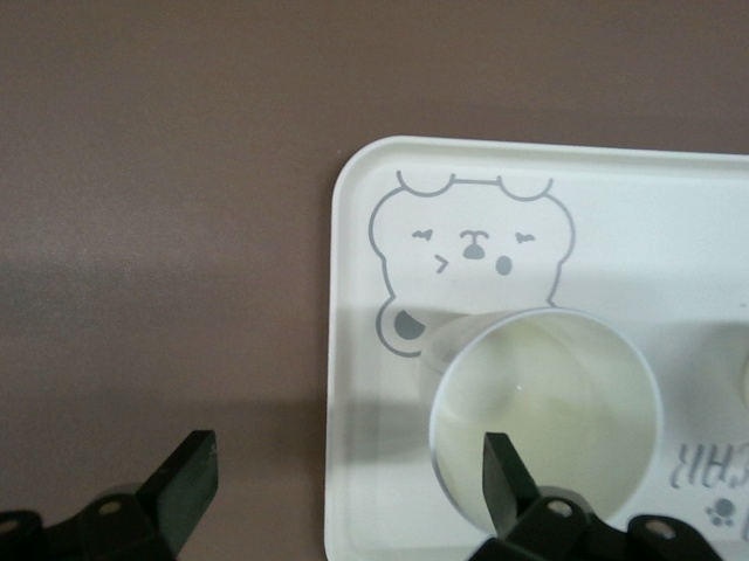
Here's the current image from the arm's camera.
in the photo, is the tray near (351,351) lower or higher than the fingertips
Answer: higher
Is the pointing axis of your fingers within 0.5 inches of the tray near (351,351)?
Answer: nope
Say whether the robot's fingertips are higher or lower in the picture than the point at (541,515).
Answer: higher
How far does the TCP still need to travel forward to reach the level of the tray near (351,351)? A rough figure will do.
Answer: ~6 centimeters
